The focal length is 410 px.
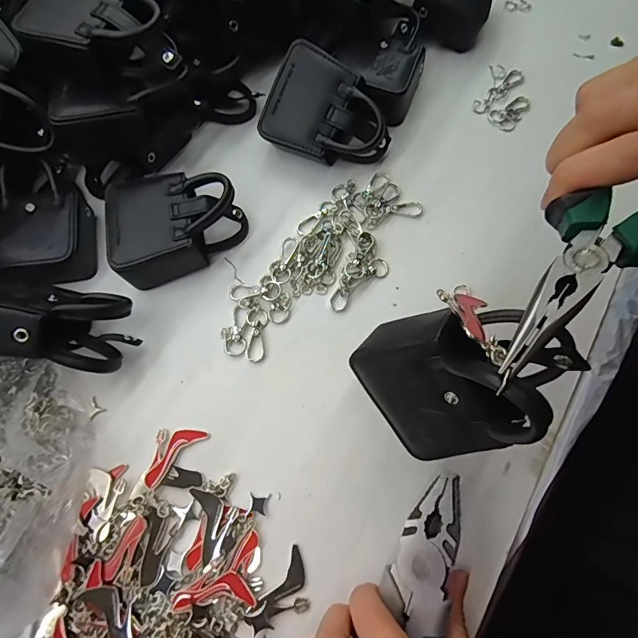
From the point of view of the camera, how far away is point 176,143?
34.5cm

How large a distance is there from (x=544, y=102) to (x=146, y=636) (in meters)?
0.48

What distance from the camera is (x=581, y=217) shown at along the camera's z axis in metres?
0.17

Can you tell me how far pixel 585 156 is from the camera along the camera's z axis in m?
0.17

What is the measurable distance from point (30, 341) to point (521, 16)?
50.0 centimetres

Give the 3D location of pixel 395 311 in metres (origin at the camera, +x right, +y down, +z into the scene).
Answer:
(0.056, -0.006, 0.302)

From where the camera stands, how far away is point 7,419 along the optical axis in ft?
0.88

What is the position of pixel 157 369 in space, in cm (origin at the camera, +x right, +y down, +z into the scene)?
(-11.6, 3.6, 29.6)

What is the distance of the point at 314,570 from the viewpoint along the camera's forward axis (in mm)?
245

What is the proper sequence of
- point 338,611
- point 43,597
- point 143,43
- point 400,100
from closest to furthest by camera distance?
point 338,611
point 43,597
point 143,43
point 400,100

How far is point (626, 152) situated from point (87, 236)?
34.2cm

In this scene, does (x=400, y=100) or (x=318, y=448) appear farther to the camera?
(x=400, y=100)

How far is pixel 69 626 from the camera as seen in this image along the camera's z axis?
23.8 cm

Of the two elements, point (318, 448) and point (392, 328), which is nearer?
point (392, 328)

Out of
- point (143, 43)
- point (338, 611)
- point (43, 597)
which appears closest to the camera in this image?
point (338, 611)

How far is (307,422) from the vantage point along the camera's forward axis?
0.28 meters

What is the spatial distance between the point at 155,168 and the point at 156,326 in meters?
0.14

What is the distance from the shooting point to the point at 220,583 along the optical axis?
0.24m

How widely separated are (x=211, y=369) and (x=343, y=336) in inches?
3.81

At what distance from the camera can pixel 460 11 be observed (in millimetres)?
360

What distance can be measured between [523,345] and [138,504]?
24.2cm

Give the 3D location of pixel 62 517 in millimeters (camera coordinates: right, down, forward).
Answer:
(-161, 124, 259)

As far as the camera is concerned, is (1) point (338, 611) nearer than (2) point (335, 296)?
Yes
